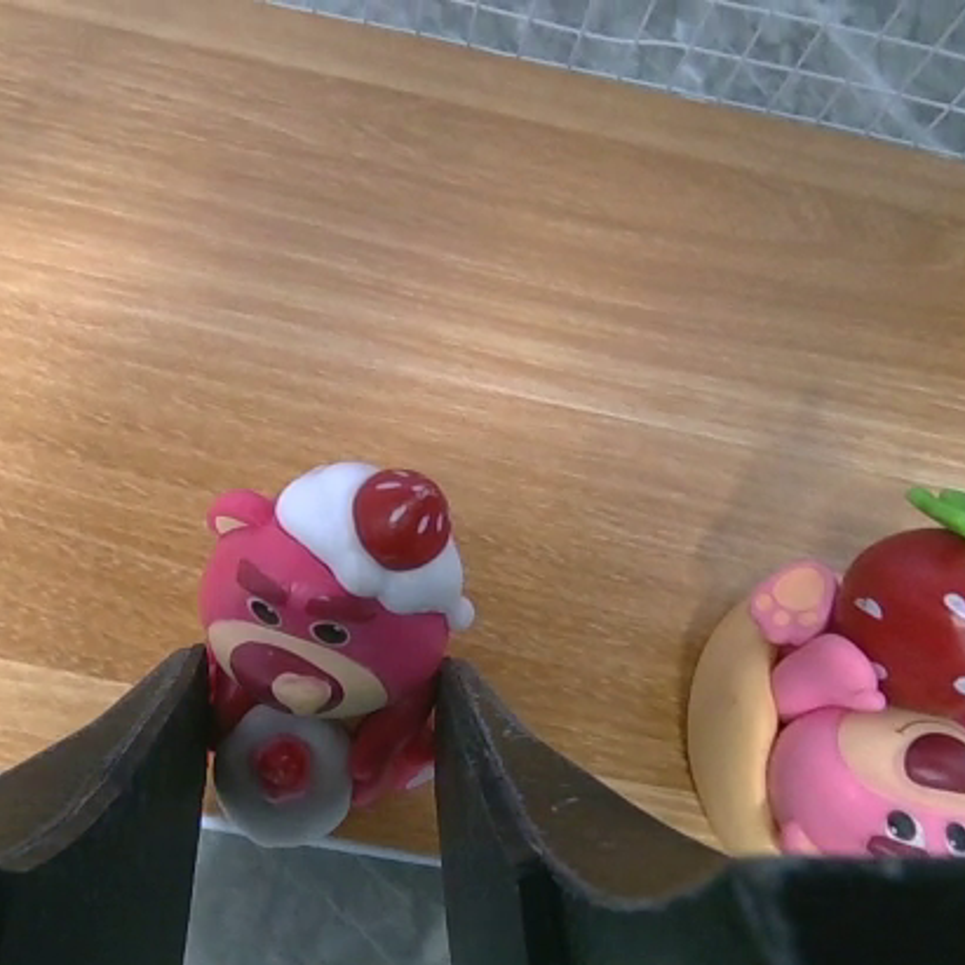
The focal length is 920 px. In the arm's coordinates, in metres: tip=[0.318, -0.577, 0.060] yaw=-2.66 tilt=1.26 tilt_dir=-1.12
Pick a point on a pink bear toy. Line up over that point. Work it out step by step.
Pink bear toy: at (320, 616)
Spot straight below the gripper: (326, 678)
Gap right in the picture ≈ -0.003 m
Gap up in the picture ≈ 0.001 m
Picture right, in the arm's axes = (cos(yaw), sin(yaw)) = (cos(-2.66), sin(-2.66)) = (-0.886, -0.463)
Picture up, in the arm's axes = (-sin(yaw), cos(yaw)) = (0.463, -0.886)
Move = gap right × picture right + gap up × picture up = -0.003 × (-0.886, -0.463) + 0.001 × (0.463, -0.886) = (0.003, 0.001) m
New position = tip + move = (0.318, -0.577) + (0.003, 0.001) = (0.321, -0.576) m
Distance to move = √(0.003² + 0.001²) = 0.003 m
Lined up before the move (within 0.02 m)? 0.003 < 0.02, so yes
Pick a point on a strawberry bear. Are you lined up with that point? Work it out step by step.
Strawberry bear: at (900, 696)
Spot straight below the gripper: (326, 678)
Gap right in the picture ≈ 0.089 m
Gap up in the picture ≈ -0.003 m
Picture right, in the arm's axes = (cos(yaw), sin(yaw)) = (cos(-2.66), sin(-2.66)) = (-0.886, -0.463)
Picture up, in the arm's axes = (-sin(yaw), cos(yaw)) = (0.463, -0.886)
Move = gap right × picture right + gap up × picture up = 0.089 × (-0.886, -0.463) + (-0.003) × (0.463, -0.886) = (-0.080, -0.039) m
New position = tip + move = (0.318, -0.577) + (-0.080, -0.039) = (0.238, -0.616) m
Distance to move = √((-0.080)² + (-0.039)²) = 0.089 m
Lined up (within 0.02 m)? 0.089 ≥ 0.02, so no
